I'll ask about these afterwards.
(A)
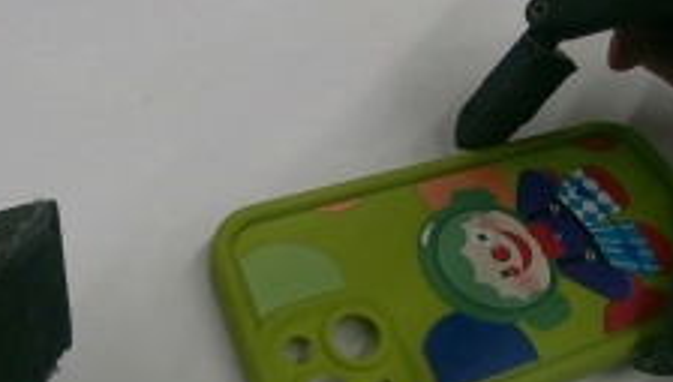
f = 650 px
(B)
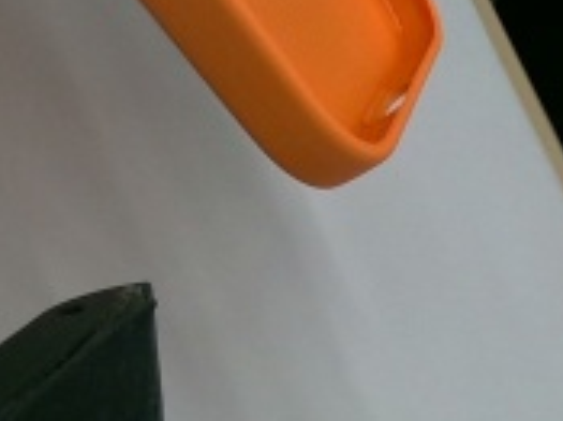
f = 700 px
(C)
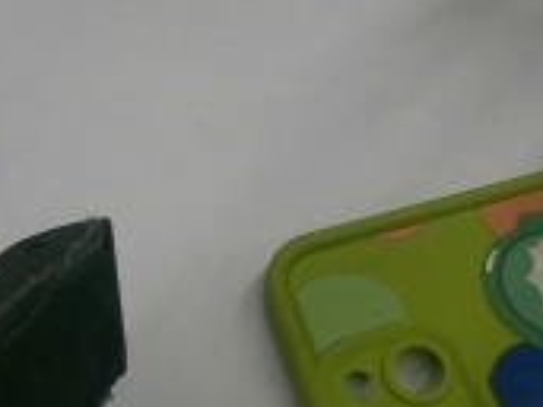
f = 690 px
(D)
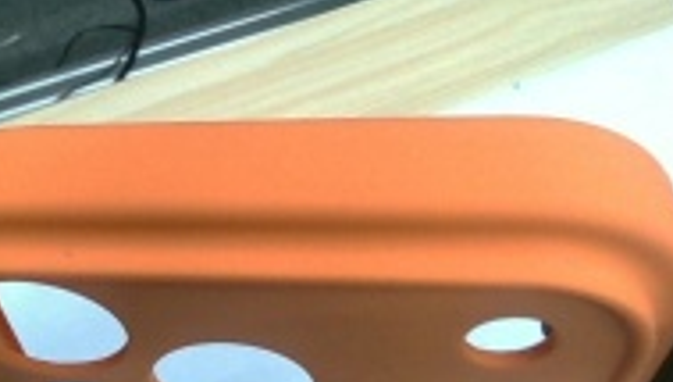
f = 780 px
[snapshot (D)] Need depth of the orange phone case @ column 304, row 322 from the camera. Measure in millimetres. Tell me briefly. Depth: 72 mm.
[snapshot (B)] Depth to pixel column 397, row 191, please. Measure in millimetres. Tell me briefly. Its depth is about 264 mm.
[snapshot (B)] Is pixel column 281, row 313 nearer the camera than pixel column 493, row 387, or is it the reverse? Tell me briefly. Pixel column 281, row 313 sits closer.
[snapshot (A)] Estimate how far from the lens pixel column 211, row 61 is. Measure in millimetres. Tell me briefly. Close to 243 mm.
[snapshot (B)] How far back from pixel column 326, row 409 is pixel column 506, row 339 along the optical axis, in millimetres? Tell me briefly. Pixel column 506, row 339 is 82 mm farther back.
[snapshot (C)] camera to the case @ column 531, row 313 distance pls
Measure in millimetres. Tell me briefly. It's 171 mm away.
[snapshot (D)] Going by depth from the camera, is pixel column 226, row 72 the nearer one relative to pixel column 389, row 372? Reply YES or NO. NO
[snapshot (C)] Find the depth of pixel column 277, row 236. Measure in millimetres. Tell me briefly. Its depth is about 204 mm.
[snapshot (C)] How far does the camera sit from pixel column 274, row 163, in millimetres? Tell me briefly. The camera is 223 mm from pixel column 274, row 163.
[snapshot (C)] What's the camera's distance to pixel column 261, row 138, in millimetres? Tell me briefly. About 232 mm from the camera.
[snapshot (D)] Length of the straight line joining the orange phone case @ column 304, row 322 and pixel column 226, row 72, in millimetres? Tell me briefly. Around 333 mm, point to point.
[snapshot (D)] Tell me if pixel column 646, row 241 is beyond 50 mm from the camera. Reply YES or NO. YES
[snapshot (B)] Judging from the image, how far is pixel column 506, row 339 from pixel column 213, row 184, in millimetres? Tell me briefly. I'd say 143 mm.
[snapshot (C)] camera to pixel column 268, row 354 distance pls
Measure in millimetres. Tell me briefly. Its depth is about 180 mm.
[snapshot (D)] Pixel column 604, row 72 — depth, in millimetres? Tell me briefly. The camera is 381 mm from pixel column 604, row 72.
